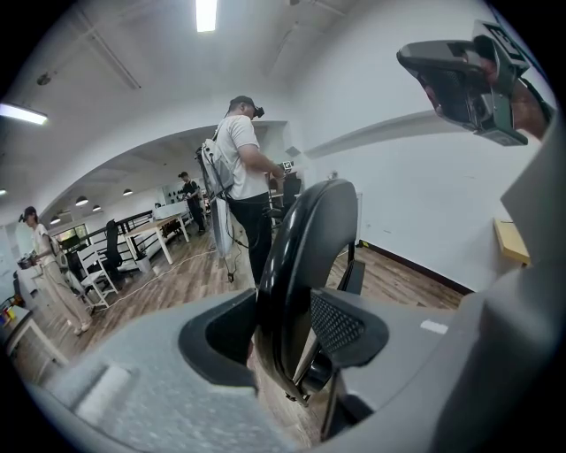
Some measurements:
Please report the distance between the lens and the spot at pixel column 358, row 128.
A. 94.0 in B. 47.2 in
B.

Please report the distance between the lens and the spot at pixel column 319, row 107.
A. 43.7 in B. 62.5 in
B.

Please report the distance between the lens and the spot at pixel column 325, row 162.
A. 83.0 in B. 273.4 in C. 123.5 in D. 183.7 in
A.

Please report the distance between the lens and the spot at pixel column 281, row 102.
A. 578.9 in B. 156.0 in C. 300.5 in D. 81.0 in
D.

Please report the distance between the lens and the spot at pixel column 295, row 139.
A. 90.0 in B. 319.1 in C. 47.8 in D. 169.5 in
A.

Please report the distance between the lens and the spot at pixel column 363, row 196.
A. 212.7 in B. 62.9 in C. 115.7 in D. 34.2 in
B.

